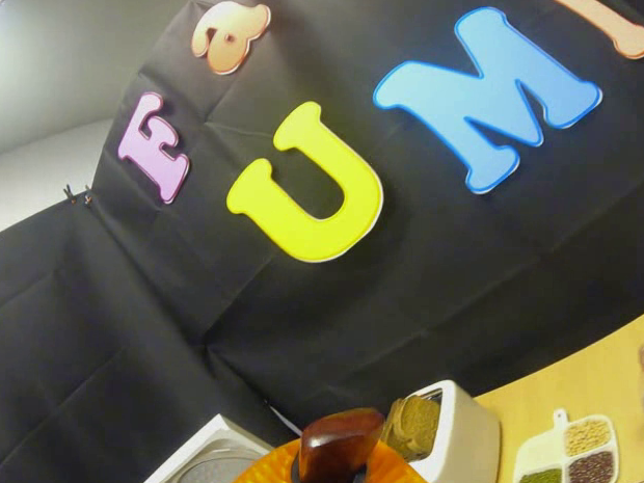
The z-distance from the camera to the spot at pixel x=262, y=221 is 74.8 centimeters.
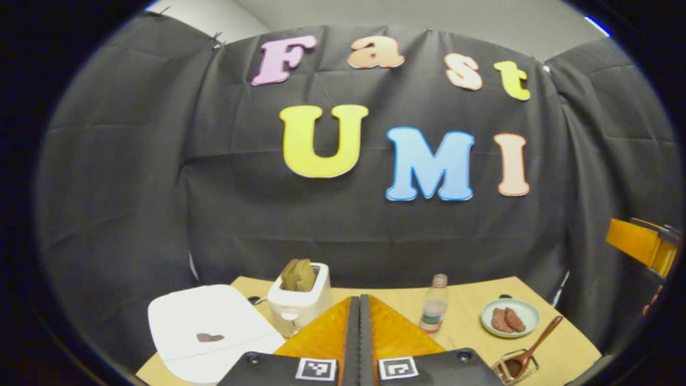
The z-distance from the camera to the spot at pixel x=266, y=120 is 86.9 centimeters.
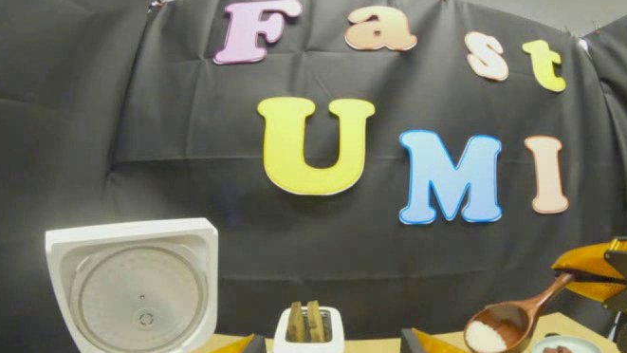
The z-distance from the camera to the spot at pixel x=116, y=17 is 80.4 centimeters.
